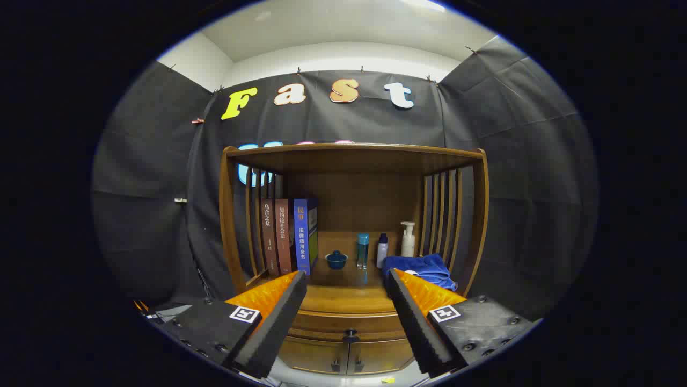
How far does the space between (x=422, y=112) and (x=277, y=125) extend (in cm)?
101.7

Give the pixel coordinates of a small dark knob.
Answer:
[351, 337]

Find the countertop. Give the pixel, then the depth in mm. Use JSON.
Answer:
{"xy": [343, 292], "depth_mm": 436}

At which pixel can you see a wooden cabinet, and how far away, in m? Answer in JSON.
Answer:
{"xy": [354, 162], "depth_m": 0.445}

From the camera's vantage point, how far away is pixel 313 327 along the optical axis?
31.1 cm

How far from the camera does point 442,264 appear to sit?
44.9 centimetres

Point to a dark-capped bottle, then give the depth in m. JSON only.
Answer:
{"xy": [382, 250], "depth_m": 0.592}

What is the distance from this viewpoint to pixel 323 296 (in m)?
0.410

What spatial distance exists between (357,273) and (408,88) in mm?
1420

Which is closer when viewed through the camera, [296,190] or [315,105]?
[296,190]

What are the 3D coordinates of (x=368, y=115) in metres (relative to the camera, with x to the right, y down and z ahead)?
(0.138, -0.638, 1.021)

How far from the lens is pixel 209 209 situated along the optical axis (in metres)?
0.986

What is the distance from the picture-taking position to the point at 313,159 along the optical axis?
16.39 inches

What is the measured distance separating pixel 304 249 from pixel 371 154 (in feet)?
1.221

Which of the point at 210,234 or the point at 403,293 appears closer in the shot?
the point at 403,293

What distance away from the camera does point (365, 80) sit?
101.0cm

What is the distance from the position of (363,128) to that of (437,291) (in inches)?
43.49

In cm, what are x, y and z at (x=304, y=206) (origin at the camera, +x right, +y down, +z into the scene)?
(-12.6, 1.9, 50.8)

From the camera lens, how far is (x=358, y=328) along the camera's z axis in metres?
0.310

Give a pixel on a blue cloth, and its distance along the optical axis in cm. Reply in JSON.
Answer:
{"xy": [421, 269], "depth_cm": 44.4}

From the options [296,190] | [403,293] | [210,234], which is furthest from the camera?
[210,234]

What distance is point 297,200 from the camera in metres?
0.504

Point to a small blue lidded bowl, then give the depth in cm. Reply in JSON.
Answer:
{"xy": [336, 259], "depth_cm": 59.5}
